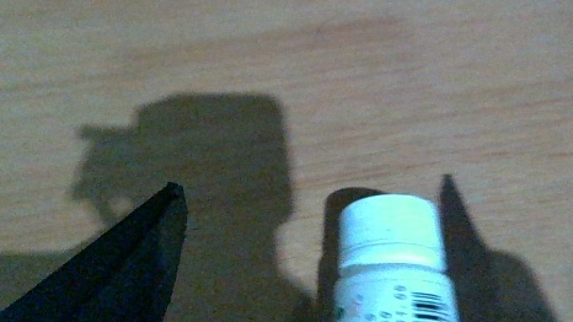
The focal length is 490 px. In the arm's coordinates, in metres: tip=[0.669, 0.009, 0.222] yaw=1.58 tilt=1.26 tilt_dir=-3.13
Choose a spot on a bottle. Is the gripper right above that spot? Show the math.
Bottle: pixel (394, 289)
Going straight down, the gripper lands at: (373, 242)
Offset right in the picture ≈ 0.004 m
Offset up in the picture ≈ -0.010 m
Picture right, in the arm's axes = (cos(yaw), sin(yaw)) = (cos(1.58), sin(1.58)) = (-0.009, 1.000)
Picture up, in the arm's axes = (-sin(yaw), cos(yaw)) = (-1.000, -0.009)
Move = offset right · picture right + offset up · picture up = 0.004 · (-0.009, 1.000) + (-0.010) · (-1.000, -0.009) = (0.010, 0.004) m
New position = tip + move = (0.669, 0.009) + (0.010, 0.004) = (0.679, 0.013) m
Length of the move = √(0.010² + 0.004²) = 0.011 m
Lined up (within 0.02 m)? 0.011 < 0.02, so yes
